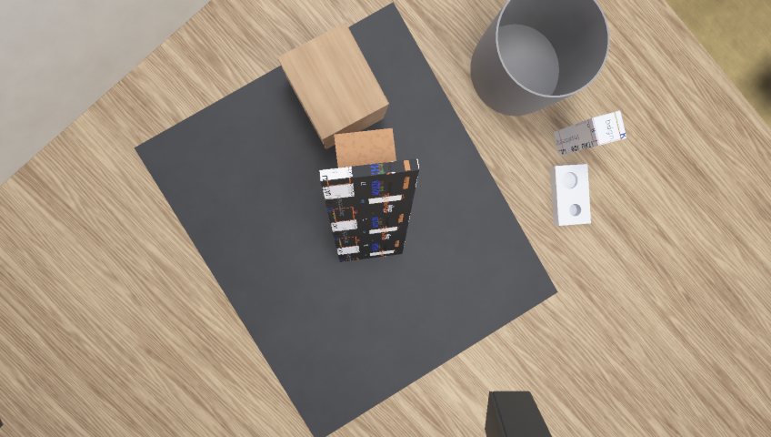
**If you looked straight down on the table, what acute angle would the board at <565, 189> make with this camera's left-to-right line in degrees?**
86 degrees

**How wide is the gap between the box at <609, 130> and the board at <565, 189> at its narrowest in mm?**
13 mm

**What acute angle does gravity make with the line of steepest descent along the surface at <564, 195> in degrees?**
90 degrees

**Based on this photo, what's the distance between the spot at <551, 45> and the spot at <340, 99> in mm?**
274 mm

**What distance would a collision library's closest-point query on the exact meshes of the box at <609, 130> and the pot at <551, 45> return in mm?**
30 mm

